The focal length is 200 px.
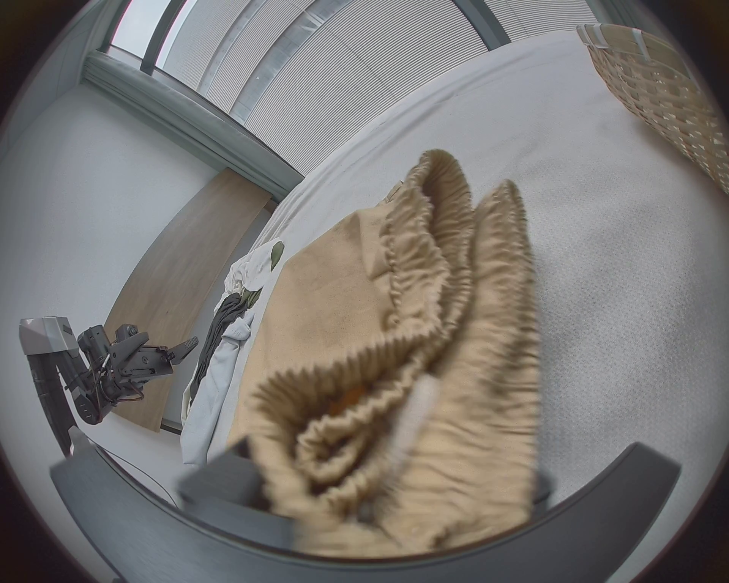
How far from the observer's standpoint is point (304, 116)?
33.91 inches

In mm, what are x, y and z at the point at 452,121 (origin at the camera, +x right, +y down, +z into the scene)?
(121, -232, 199)

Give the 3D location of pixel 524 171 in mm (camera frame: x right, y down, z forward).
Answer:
(108, -81, 95)

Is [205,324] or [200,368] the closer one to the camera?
[200,368]

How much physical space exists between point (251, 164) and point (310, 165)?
386mm

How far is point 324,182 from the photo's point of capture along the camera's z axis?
0.508 meters

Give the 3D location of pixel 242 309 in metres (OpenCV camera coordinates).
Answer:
(-0.286, 0.040, 0.421)

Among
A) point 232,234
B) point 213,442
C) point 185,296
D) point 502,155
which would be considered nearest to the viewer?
point 502,155

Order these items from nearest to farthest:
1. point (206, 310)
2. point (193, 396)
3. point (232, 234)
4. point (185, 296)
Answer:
1. point (193, 396)
2. point (185, 296)
3. point (206, 310)
4. point (232, 234)

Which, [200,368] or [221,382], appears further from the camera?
[200,368]

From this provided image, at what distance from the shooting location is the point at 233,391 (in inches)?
11.16

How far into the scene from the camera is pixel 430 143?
206 mm

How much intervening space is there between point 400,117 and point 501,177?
432 mm

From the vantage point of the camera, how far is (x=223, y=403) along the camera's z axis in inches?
11.49

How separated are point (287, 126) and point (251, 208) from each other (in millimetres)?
553

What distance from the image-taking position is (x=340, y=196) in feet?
1.077

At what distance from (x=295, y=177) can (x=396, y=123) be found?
38.99 inches

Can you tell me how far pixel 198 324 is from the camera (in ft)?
2.486

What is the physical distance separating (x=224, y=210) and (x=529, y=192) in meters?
1.339

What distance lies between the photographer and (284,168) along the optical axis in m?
1.068

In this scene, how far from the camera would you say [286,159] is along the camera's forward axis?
3.592 ft

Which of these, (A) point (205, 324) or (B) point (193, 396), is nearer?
(B) point (193, 396)

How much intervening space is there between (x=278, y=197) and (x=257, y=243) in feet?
1.846
